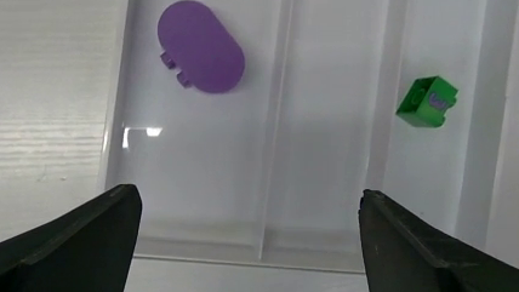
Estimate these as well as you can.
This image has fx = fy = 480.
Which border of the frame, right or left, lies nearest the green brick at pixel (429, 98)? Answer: right
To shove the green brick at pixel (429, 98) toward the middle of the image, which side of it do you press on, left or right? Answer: right
